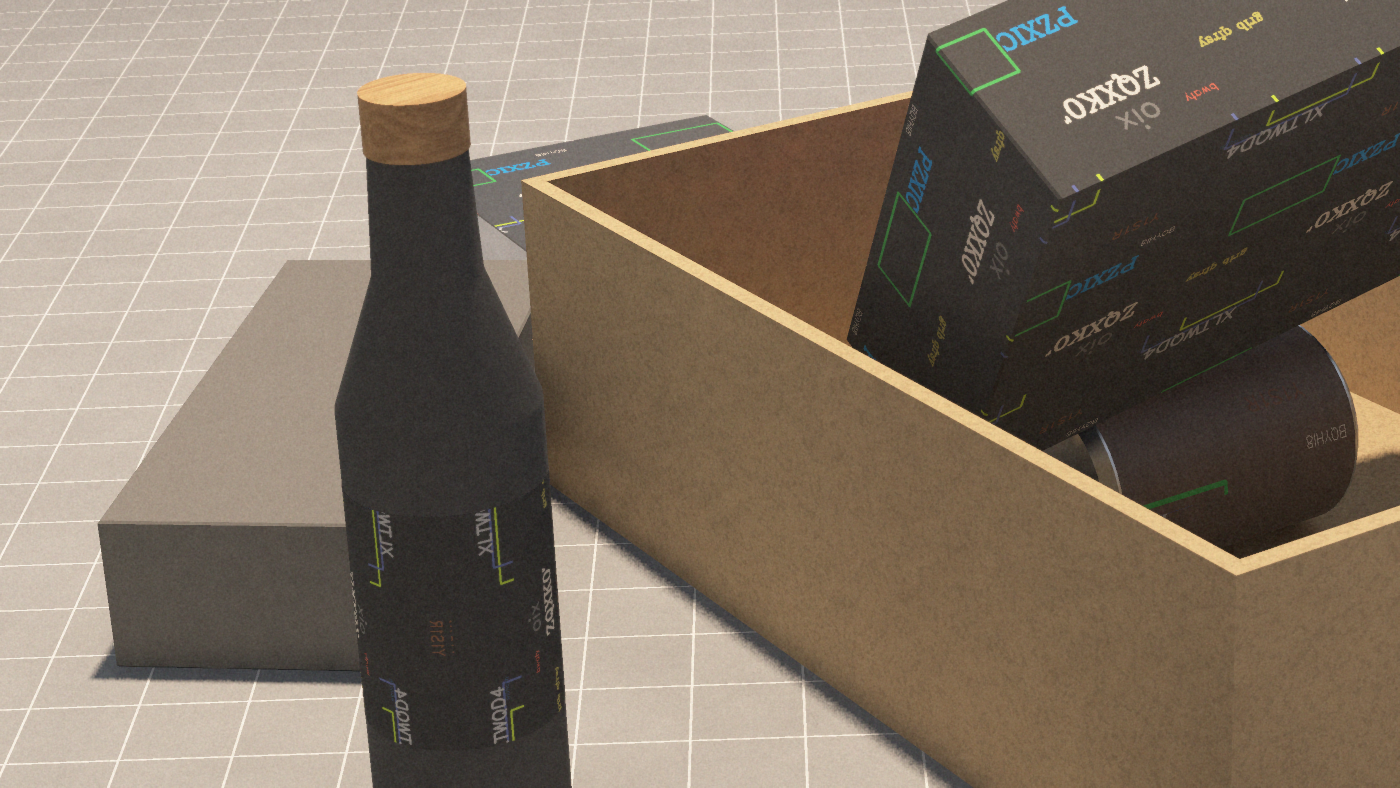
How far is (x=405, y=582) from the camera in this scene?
855 millimetres

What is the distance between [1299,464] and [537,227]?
0.936 feet

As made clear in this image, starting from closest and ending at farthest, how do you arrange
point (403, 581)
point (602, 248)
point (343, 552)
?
1. point (403, 581)
2. point (343, 552)
3. point (602, 248)

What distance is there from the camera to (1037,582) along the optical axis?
0.861m

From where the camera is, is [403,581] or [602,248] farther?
[602,248]

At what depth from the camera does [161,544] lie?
998 millimetres

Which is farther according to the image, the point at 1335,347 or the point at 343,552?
the point at 1335,347

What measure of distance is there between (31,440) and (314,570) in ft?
0.834

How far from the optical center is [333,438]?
1.052 metres

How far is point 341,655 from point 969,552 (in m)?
0.234

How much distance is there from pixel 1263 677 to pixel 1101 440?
0.673 feet

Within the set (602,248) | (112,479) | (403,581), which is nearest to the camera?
(403,581)

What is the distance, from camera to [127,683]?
1008mm

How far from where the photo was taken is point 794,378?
37.63 inches

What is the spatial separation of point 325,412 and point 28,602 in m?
0.125

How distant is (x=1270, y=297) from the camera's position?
3.252 ft

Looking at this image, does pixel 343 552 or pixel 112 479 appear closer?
pixel 343 552

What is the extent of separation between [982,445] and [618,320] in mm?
221

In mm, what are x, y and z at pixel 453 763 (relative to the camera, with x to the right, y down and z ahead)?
(-72, 108, 876)

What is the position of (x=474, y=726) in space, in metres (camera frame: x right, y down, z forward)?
(-0.065, 0.096, 0.872)

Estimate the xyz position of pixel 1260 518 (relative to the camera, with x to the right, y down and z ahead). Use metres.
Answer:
(0.192, 0.043, 1.030)

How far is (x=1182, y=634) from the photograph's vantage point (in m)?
0.805

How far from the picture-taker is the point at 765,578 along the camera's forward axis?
1006 mm
